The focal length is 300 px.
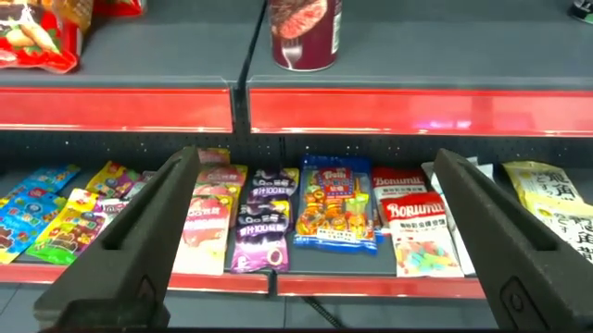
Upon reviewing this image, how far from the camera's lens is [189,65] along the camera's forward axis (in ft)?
0.963

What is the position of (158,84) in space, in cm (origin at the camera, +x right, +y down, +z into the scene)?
(-12.1, -7.9, 27.1)

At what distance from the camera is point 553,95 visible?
254 mm

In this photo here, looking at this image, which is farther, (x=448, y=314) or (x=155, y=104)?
(x=448, y=314)

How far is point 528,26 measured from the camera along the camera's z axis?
0.337m

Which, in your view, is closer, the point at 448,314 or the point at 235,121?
the point at 235,121

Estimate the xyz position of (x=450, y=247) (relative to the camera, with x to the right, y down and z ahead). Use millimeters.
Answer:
(298, 142, 572)

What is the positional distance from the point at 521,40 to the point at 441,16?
9.3cm

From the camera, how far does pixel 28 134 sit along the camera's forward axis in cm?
72.8

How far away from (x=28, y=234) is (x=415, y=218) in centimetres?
81.2

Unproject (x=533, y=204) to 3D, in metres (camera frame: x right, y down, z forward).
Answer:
(0.503, 0.068, 0.631)

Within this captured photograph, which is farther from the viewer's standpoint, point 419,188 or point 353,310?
point 353,310

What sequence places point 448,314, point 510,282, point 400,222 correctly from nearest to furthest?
point 510,282 → point 400,222 → point 448,314

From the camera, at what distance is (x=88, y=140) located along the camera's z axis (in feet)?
2.386

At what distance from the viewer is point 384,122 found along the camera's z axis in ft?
0.882

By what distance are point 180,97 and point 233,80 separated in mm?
51

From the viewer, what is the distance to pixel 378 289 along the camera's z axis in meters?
0.564

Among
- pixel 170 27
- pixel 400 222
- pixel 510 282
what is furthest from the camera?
pixel 400 222

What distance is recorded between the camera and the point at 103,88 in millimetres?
277

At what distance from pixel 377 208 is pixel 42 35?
581 millimetres

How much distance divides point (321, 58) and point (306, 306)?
0.779 metres

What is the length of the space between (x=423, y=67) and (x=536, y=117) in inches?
4.17

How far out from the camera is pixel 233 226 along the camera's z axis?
631 mm
